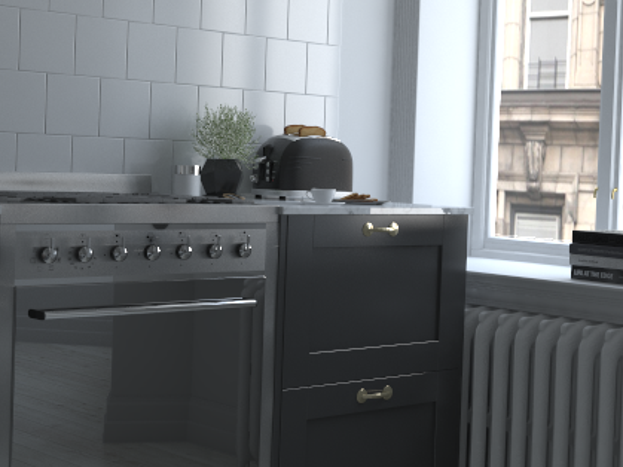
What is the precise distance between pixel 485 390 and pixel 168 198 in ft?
3.84

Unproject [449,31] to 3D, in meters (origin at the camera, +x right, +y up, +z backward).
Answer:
(0.48, 0.70, -4.52)

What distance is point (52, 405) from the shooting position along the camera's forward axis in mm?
3025

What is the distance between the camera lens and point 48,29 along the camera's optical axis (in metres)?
3.64

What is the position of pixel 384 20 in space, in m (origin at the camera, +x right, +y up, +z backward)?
(0.25, 0.72, -4.44)

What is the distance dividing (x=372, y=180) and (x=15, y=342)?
69.8 inches

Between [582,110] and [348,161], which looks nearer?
[348,161]

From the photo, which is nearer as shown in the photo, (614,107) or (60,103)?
(60,103)

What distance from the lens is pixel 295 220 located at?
3.44 metres

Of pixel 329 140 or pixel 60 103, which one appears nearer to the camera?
pixel 60 103

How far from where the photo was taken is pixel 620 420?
3595 millimetres

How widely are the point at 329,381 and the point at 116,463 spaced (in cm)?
66

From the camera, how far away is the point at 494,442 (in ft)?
12.6

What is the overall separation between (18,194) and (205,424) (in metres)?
0.73

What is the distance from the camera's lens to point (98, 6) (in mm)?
3732

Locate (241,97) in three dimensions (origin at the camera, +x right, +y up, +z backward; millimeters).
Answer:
(-213, 419, -4075)

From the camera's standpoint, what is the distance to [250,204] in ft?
11.3

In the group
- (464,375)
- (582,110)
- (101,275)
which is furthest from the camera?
(582,110)

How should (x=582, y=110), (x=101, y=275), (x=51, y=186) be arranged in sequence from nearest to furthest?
(x=101, y=275) → (x=51, y=186) → (x=582, y=110)

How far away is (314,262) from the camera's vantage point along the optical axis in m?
3.51

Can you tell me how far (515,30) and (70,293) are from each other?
2.13 metres

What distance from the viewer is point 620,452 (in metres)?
3.50

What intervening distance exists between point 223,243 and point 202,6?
0.96 meters
